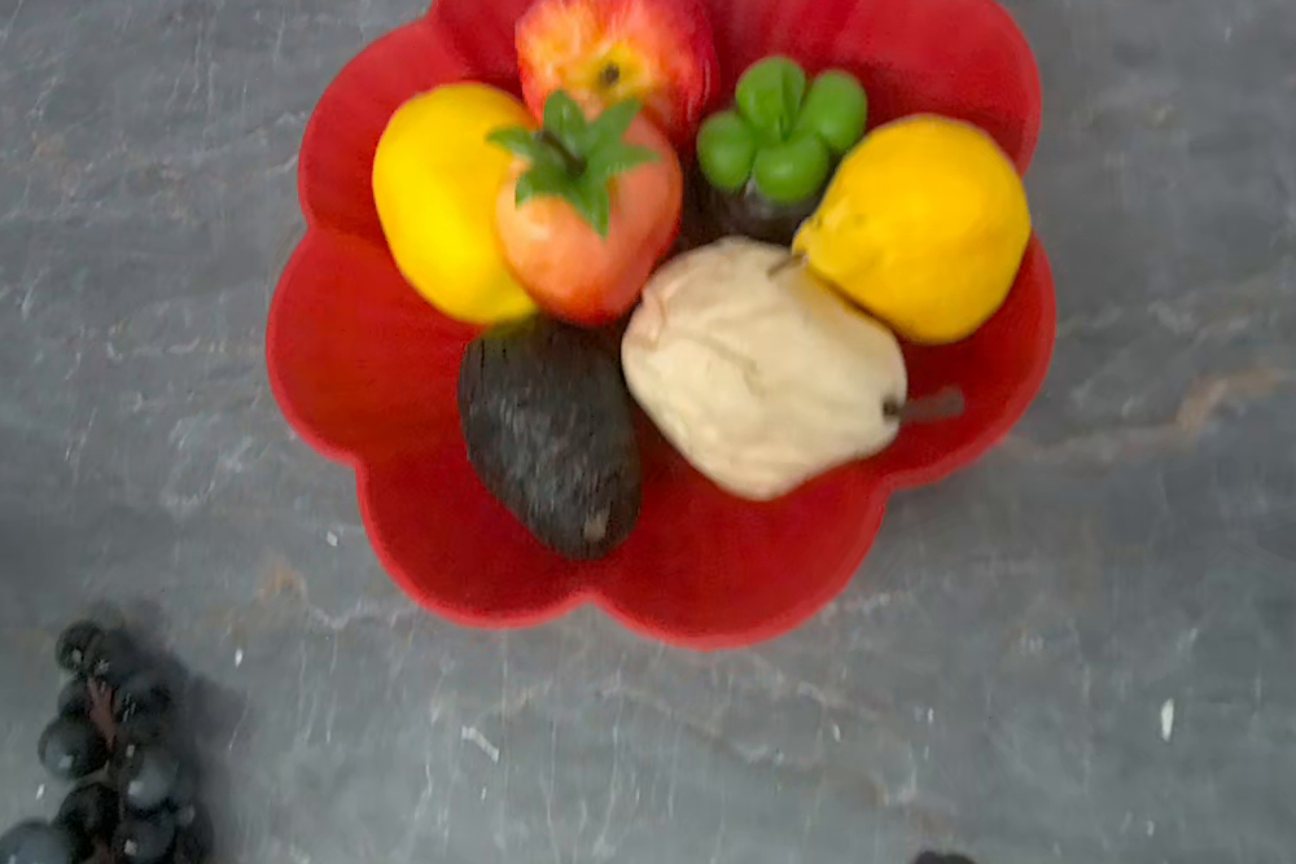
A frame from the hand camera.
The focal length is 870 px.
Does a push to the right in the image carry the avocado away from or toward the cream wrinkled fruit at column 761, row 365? Toward
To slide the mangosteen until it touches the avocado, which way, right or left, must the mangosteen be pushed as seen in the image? Left
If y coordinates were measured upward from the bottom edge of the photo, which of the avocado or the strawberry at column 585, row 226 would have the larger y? The strawberry
